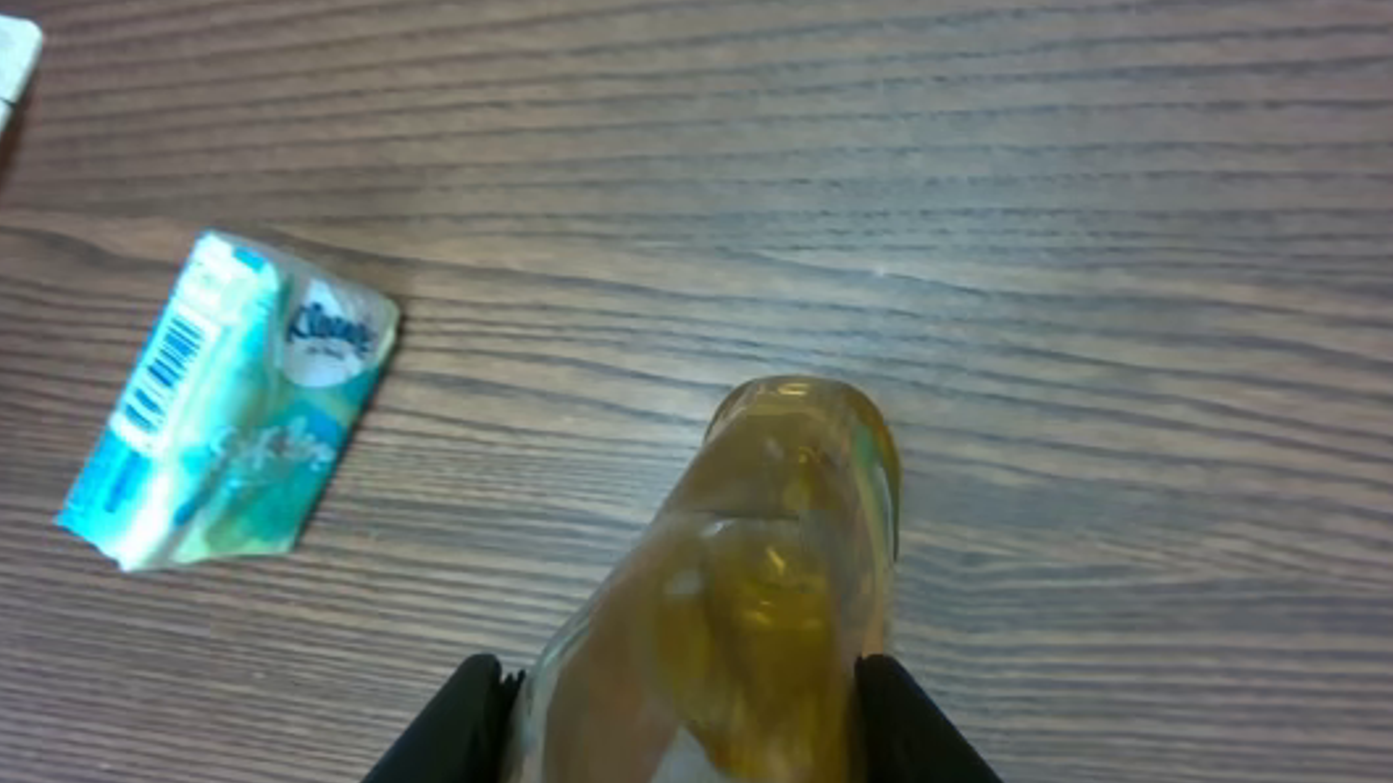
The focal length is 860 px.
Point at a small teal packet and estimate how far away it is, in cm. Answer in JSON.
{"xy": [251, 384], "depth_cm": 18.7}
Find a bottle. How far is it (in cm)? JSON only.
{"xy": [682, 758], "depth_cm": 7.9}
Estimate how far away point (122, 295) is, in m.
0.243
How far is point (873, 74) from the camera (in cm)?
22.1
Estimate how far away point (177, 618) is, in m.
0.235
